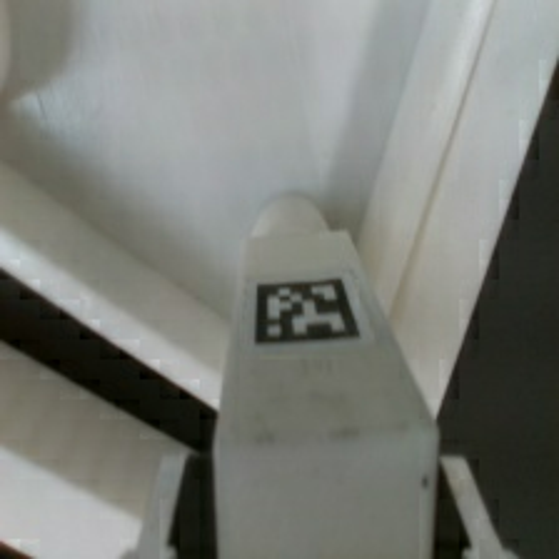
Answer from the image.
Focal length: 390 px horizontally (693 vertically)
- At what distance from the camera does pixel (203, 393) appear? Round it. Answer in a sentence.
- The distance from the camera to pixel (203, 393) is 13 cm.
- How far apart are pixel (418, 440) and pixel (203, 393) in real space, point to point? Round it. Answer in a sentence.
- The segment joining pixel (418, 440) and pixel (203, 393) has a length of 8 cm.
- How far into the scene is pixel (215, 36), counting from the camera? Round it. Answer in a sentence.
- The distance from the camera to pixel (215, 36) is 13 cm.
